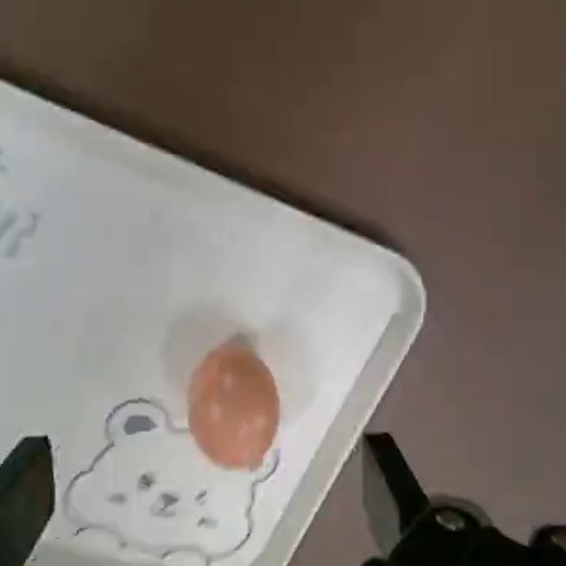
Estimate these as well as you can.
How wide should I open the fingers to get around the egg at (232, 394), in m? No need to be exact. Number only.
0.04
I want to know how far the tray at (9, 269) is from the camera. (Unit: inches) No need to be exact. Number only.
9
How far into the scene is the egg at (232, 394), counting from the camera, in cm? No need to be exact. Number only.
24
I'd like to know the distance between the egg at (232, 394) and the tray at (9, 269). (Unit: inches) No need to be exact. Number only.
4
